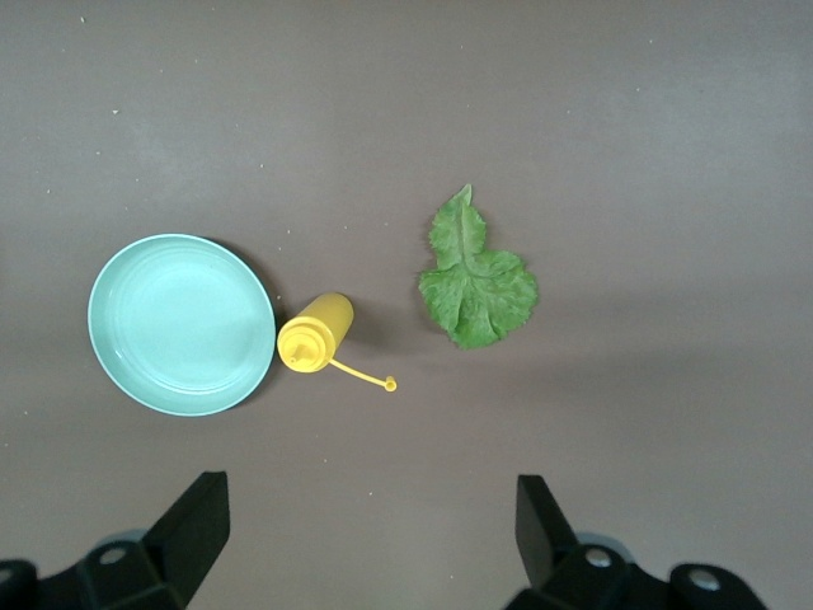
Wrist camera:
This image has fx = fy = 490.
Query: In this wrist-camera shot, is the green lettuce leaf to the right or the left of the mint-green plate at pixel (182, 327)?
Result: right
Query: With the green lettuce leaf as the goal, is the required motion of the yellow squeeze bottle to the left or to the right in the image?
Result: right
Query: Is the mint-green plate at pixel (182, 327) too wide for the robot's fingers, which open to 0.1 meters? Reply YES or NO.
Result: YES
